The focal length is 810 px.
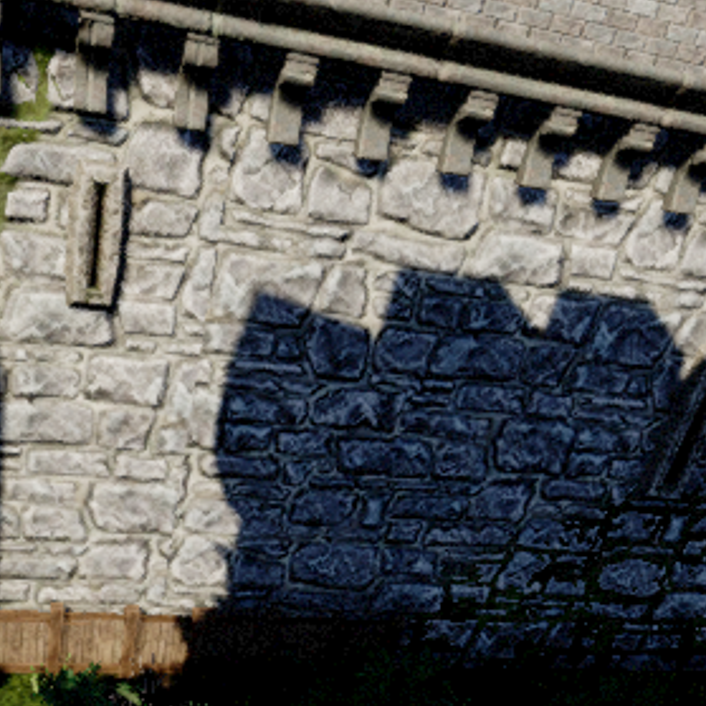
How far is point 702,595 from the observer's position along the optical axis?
13.8m

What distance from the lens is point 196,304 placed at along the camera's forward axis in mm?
9391

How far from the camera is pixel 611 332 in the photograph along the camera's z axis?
1138 cm

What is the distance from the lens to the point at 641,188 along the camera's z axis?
10797mm

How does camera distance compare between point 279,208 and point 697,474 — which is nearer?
point 279,208

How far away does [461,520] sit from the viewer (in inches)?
460

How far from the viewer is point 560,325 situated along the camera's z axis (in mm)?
11095

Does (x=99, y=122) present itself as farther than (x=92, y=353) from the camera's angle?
No

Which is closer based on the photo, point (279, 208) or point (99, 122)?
point (99, 122)

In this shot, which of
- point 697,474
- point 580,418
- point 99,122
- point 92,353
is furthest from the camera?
point 697,474

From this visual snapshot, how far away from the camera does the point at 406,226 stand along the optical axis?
9.97 m

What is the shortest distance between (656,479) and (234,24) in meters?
8.46

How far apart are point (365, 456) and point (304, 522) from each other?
1.22 meters

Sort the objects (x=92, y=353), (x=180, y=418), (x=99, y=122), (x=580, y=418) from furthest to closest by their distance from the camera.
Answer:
(x=580, y=418) > (x=180, y=418) > (x=92, y=353) > (x=99, y=122)

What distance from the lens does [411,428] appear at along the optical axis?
10.9m

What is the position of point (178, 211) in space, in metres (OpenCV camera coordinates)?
(-1.93, -1.46, 9.01)

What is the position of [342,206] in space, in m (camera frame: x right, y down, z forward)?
(-0.18, -1.55, 9.64)

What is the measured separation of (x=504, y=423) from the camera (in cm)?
1135

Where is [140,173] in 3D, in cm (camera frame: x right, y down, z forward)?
(-227, -182, 877)

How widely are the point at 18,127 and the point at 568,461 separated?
27.1 ft

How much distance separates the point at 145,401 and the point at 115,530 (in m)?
1.83

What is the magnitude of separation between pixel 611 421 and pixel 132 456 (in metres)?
6.62

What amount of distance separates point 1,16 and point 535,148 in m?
5.74
